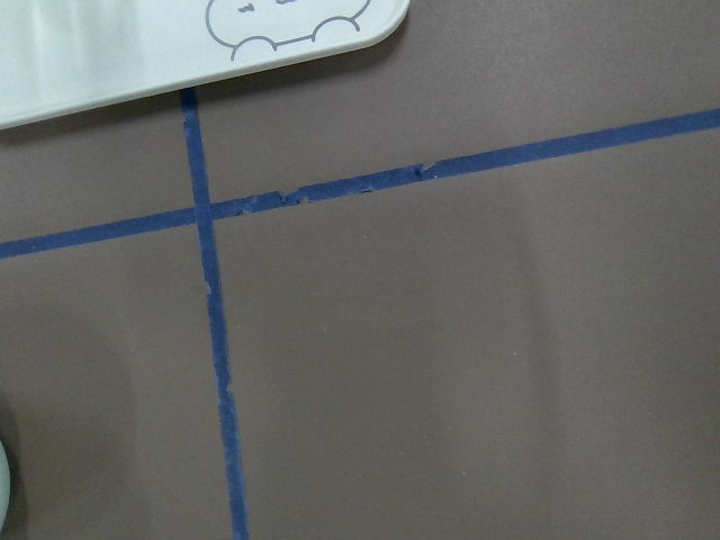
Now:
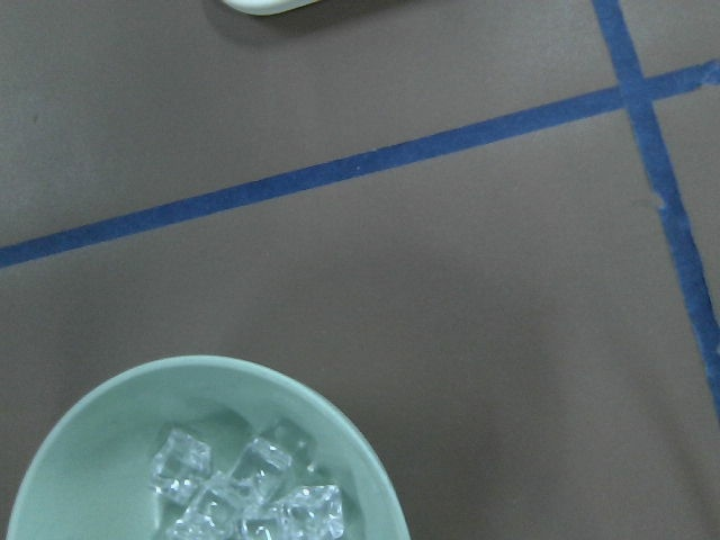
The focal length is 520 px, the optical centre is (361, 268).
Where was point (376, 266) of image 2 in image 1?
[37, 315]
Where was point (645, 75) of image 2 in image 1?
[211, 202]
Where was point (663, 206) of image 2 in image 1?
[209, 291]
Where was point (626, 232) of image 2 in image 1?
[185, 307]
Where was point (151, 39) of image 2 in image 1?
out of view
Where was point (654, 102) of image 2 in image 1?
[214, 221]
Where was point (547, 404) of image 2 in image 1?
[126, 415]
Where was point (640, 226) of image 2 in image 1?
[194, 304]
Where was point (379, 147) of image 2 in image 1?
[47, 233]
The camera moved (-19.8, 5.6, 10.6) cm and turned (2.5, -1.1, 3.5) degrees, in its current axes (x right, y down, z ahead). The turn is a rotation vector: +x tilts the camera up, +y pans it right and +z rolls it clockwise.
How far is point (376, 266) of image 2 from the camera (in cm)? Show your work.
Match in image 1: (37, 315)
Lens distortion: small
Without the rotation = (37, 315) rotated by (-2.5, 1.1, -3.5) degrees = (53, 357)
Disparity in x = 53 - 376 = -323 px
Pixels from centre = 53 - 361 = -308 px
Depth = (focal length * move right - pixels from centre * move ahead) / disparity = (520 * (-19.8) - (-308) * 10.6) / (-323) = (-10296 - (-3264.8)) / (-323) = -7031.2 / (-323) = 21.8 cm
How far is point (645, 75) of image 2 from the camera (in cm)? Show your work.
Match in image 1: (211, 202)
Lens distortion: small
Without the rotation = (211, 202) rotated by (-2.5, 1.1, -3.5) degrees = (219, 234)
Disparity in x = 219 - 645 = -426 px
Pixels from centre = 219 - 361 = -142 px
Depth = (focal length * move right - pixels from centre * move ahead) / disparity = (520 * (-19.8) - (-142) * 10.6) / (-426) = (-10296 - (-1505.2)) / (-426) = -8790.8 / (-426) = 20.6 cm
